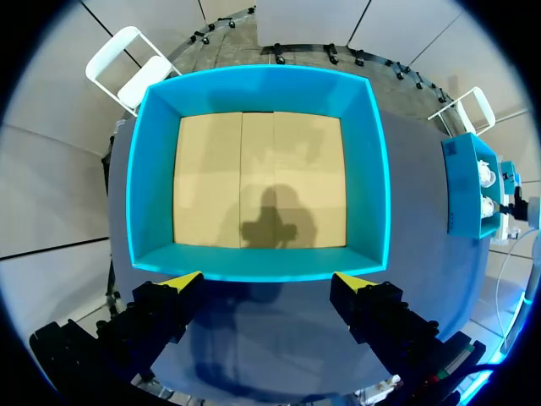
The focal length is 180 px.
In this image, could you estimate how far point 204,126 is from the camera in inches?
13.22

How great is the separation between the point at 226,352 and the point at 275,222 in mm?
369

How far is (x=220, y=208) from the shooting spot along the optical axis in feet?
1.11

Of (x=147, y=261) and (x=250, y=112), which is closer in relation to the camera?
(x=147, y=261)

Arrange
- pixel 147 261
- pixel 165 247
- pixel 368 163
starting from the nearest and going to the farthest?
pixel 147 261 → pixel 368 163 → pixel 165 247

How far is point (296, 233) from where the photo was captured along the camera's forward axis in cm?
33.9

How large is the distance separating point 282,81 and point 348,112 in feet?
0.48

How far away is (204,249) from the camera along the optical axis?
0.31 meters

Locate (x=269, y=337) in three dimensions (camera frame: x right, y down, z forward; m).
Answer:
(0.001, 0.310, 0.343)

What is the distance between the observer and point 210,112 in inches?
13.00

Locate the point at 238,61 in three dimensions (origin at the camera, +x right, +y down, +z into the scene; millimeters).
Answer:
(-251, -1222, 1115)

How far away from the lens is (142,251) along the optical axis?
225mm

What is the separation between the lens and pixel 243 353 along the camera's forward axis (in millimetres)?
342

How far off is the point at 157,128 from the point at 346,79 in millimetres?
332

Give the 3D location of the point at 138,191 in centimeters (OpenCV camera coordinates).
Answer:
(-20.2, -2.4, 22.3)

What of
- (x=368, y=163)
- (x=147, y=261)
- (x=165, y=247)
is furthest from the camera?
(x=165, y=247)

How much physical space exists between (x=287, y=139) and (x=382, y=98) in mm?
1505

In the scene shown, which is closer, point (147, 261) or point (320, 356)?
point (147, 261)

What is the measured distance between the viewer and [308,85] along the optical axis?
241mm

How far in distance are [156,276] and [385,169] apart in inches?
19.53

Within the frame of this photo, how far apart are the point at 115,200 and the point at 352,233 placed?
566 mm

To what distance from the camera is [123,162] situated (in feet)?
1.12
